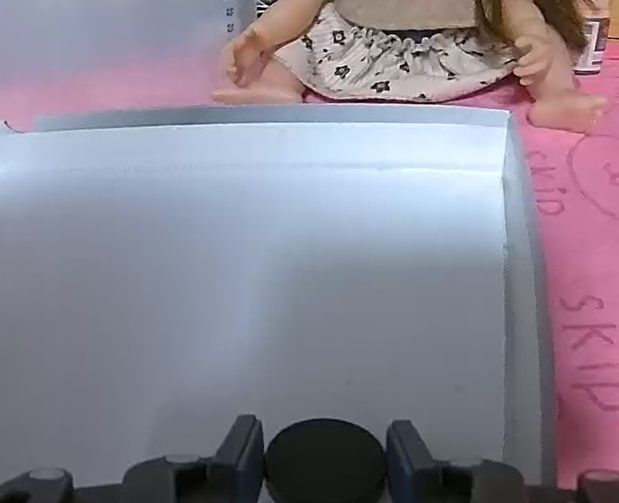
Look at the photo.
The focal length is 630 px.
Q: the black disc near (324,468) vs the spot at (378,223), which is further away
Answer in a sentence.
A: The spot at (378,223) lies farther out.
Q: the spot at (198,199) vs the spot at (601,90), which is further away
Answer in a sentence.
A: The spot at (601,90) lies farther out.
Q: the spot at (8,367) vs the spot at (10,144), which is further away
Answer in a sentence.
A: The spot at (10,144) lies farther out.
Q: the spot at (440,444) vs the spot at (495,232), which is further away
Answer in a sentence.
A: The spot at (495,232) lies farther out.
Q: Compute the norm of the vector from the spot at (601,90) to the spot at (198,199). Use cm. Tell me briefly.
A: About 25.0 cm apart.
